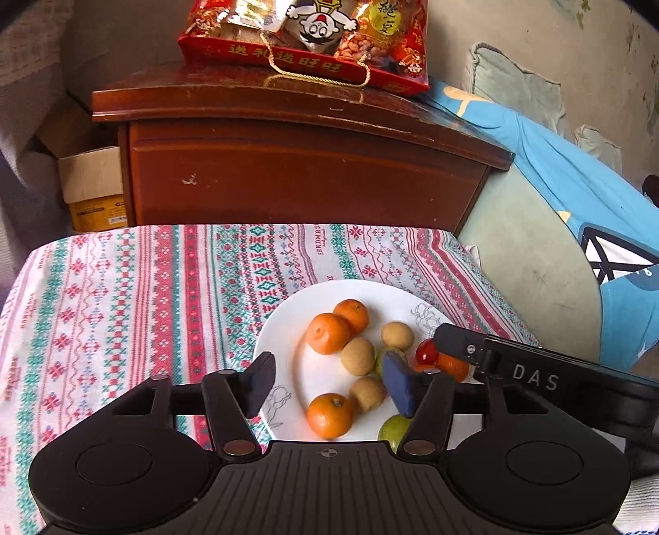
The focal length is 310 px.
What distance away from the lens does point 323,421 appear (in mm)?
182

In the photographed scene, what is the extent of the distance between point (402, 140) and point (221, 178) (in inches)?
7.63

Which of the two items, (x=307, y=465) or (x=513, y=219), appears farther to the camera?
(x=513, y=219)

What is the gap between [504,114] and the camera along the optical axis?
355mm

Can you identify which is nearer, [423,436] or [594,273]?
[423,436]

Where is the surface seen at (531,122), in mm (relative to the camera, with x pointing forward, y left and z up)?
(323, -286, 231)

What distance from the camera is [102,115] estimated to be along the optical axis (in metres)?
0.179

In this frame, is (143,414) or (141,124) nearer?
(143,414)

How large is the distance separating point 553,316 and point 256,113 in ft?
1.309

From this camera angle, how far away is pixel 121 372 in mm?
186

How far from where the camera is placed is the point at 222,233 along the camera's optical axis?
0.294 metres

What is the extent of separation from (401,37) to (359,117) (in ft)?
0.873

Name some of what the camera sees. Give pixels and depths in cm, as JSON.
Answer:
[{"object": "orange", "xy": [329, 415], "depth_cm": 18.3}, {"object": "red snack bag", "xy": [304, 37], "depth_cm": 33.9}, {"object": "dark wooden cabinet", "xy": [297, 173], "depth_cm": 29.9}, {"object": "white plate", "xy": [284, 329], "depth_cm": 24.3}, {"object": "cardboard box", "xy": [90, 189], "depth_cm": 32.3}, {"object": "clothed table", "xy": [123, 296], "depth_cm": 23.2}]

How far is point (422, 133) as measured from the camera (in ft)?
0.948

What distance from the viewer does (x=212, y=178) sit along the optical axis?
0.273 m

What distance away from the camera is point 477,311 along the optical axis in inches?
13.35

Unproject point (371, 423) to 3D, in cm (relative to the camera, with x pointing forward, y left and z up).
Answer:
(21.0, -3.0, -10.3)

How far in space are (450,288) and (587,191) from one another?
0.216 metres
